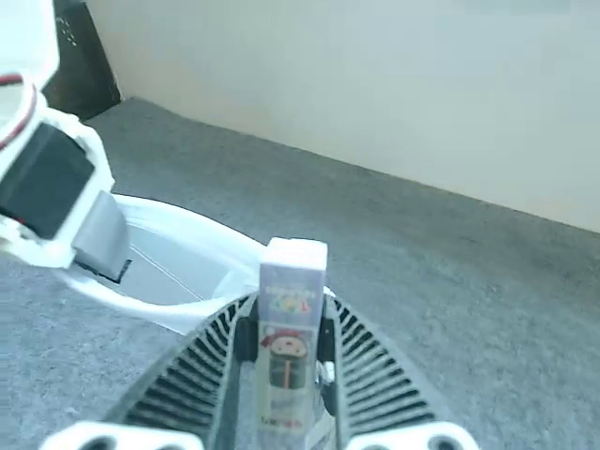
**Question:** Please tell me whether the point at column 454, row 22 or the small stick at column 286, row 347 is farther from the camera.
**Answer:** point at column 454, row 22

